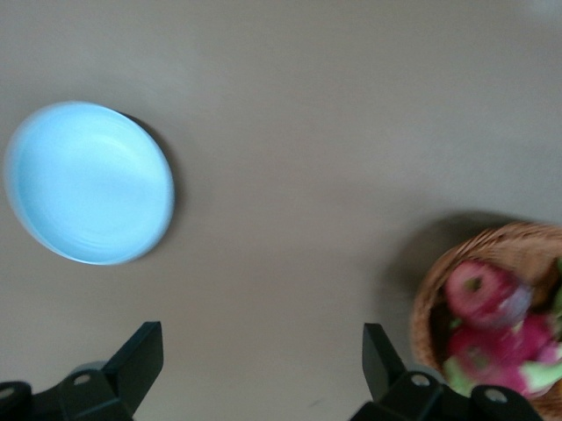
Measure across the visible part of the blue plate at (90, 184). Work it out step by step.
Real size ≈ 19.7 cm
Opposite edges: (55, 251), (123, 116)
Size in the image = √((123 - 55)² + (251 - 116)²) = 151 px
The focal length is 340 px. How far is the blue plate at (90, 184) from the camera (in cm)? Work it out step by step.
Distance from the camera = focal length · real size / size in the image = 340 · 19.7 / 151 = 44.4 cm
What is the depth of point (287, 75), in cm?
40.8
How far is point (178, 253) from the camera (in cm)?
45.9
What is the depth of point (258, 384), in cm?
50.1
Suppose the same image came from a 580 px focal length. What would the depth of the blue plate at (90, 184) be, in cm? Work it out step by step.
Distance from the camera = focal length · real size / size in the image = 580 · 19.7 / 151 = 75.7 cm
